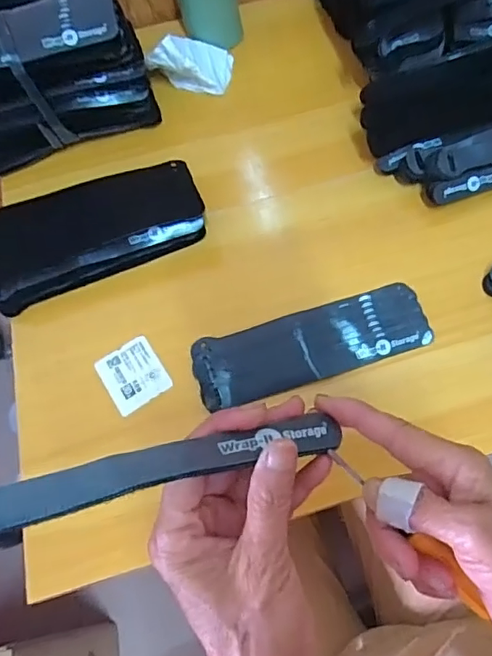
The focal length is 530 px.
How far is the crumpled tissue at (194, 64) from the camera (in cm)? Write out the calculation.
Edges: (146, 55), (231, 80)
Actual span ≈ 9.8 cm
Span in the image = √((231 − 146)² + (80 − 55)²) = 89 px
Depth = focal length × actual span ÷ span in the image = 530 × 9.8 ÷ 89 = 58.4 cm
